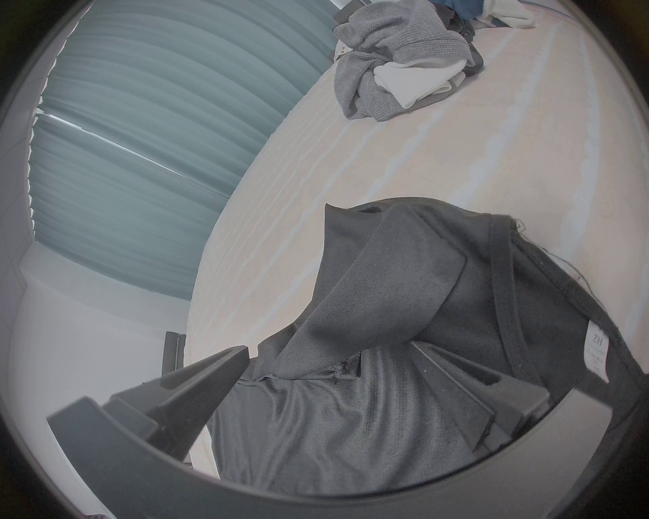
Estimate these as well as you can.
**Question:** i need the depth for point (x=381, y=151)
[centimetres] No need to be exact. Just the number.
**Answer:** 17

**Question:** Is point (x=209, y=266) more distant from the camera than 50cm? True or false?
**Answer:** True

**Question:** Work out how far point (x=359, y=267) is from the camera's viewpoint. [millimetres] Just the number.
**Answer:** 116

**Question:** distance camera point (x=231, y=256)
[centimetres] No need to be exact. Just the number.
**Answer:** 46

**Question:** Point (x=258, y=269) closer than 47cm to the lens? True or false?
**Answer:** True

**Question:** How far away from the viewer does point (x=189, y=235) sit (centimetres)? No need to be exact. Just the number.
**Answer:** 143

